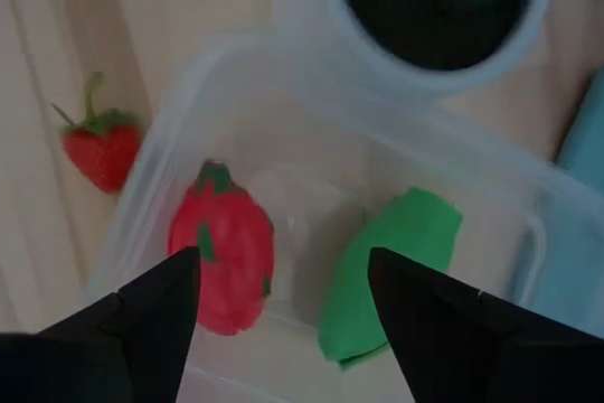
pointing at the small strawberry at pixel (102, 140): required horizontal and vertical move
left 0.076 metres, up 0.028 metres

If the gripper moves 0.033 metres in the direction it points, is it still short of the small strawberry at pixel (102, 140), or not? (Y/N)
Y

